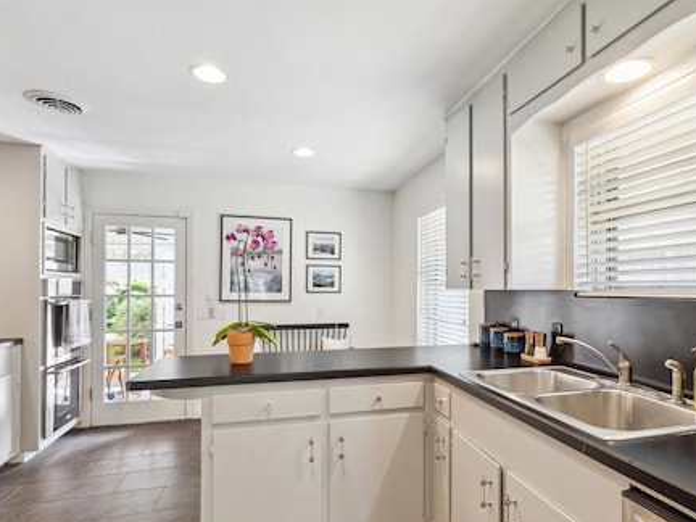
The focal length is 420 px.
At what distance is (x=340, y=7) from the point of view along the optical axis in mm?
1705

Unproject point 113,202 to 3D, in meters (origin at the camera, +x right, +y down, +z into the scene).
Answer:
(-2.22, -0.54, 4.28)

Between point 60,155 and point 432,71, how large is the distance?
3234 mm

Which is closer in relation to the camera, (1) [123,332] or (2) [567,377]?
(2) [567,377]

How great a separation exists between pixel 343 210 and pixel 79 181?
8.22 feet

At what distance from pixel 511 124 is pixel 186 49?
5.07 ft

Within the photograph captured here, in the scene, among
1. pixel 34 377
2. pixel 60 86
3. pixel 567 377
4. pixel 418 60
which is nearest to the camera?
pixel 567 377

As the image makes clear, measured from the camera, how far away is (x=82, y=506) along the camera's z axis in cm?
259

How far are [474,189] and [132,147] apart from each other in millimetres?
2735

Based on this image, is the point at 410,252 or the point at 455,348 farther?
the point at 410,252

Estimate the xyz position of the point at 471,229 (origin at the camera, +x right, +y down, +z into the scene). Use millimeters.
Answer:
(696, -169, 2274)

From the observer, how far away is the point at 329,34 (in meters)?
1.88

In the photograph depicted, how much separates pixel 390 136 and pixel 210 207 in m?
2.22

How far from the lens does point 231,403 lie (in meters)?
1.80

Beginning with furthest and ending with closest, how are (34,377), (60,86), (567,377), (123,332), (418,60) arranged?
(123,332), (34,377), (60,86), (418,60), (567,377)

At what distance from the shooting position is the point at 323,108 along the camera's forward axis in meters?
2.64

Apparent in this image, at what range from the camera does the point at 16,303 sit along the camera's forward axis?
133 inches

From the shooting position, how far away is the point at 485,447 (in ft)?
4.81

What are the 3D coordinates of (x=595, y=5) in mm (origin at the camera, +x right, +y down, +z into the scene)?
(858, -873, 1426)

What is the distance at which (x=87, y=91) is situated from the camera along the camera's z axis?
8.37 ft

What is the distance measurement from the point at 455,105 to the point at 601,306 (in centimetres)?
142

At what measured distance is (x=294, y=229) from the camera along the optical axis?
457 cm

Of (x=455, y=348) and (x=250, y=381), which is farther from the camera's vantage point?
(x=455, y=348)
